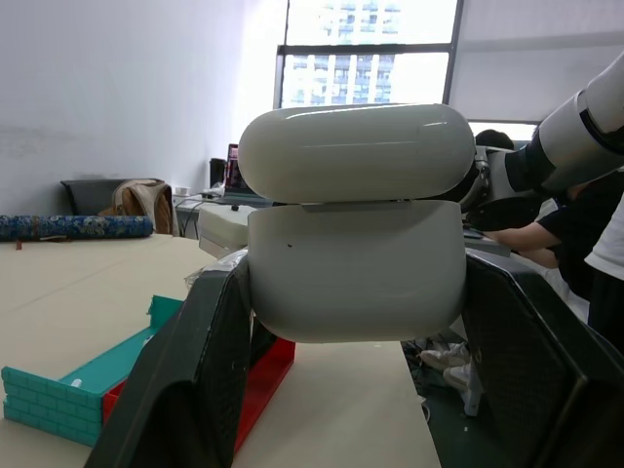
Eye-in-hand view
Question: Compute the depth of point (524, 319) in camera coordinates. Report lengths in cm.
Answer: approx. 6.6 centimetres

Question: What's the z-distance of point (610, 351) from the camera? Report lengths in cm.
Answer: approx. 5.9 centimetres

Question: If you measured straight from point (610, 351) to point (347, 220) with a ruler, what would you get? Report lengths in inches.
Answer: approx. 2.0 inches

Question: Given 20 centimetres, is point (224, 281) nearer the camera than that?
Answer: yes

